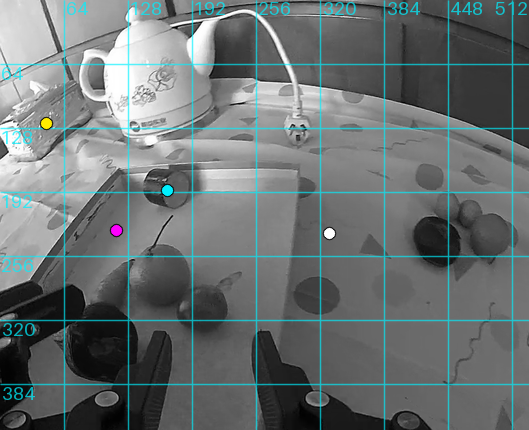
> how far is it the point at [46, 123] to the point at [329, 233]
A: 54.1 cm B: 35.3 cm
A: 54.1 cm
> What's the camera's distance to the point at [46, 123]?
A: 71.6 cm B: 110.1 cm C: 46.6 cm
C: 46.6 cm
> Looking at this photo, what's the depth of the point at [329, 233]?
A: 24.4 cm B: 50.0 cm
A: 24.4 cm
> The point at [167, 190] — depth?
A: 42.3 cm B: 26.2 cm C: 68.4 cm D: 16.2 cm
B: 26.2 cm
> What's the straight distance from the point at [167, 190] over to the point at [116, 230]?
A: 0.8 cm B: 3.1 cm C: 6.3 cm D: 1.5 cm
C: 6.3 cm
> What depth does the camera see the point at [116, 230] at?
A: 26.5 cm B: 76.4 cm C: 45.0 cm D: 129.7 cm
A: 26.5 cm
